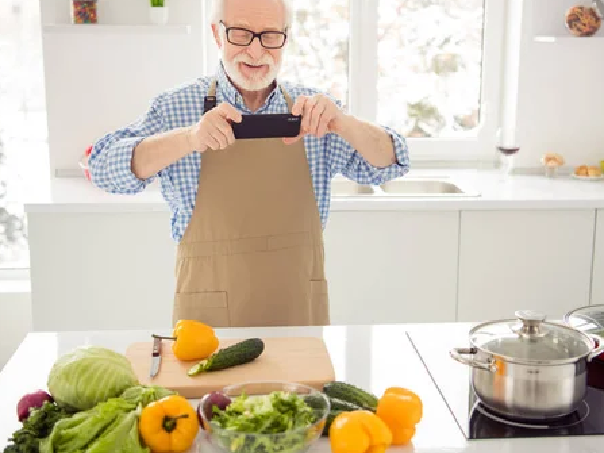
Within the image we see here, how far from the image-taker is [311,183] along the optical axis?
7.19 feet

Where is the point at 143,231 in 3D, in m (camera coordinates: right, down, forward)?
(-0.57, 0.02, 3.09)

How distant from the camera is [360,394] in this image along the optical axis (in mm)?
1443

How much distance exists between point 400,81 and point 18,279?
1.98 meters

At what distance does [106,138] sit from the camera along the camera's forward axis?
2106 millimetres

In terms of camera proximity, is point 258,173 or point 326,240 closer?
point 258,173

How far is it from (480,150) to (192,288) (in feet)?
7.03

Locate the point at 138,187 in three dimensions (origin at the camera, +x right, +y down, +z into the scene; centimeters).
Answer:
(-40, -10, 209)

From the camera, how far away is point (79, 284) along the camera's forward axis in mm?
3116

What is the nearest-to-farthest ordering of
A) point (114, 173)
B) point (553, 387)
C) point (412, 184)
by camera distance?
point (553, 387), point (114, 173), point (412, 184)

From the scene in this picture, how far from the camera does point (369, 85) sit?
3.81 metres

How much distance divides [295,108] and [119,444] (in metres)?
0.90

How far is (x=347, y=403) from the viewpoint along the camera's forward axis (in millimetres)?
1422

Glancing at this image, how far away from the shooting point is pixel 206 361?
1588 mm

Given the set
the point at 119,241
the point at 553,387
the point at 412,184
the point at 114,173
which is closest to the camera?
the point at 553,387

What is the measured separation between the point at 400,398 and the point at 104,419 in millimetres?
463

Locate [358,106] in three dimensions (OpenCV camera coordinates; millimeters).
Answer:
(257, -545, 3832)

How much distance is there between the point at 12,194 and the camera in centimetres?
394

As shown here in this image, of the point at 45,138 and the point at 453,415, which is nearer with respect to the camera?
the point at 453,415

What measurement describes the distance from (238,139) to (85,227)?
1.20 m

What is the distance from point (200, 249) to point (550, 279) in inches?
64.0

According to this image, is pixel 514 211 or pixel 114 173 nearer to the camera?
pixel 114 173

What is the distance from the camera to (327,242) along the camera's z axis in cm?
315
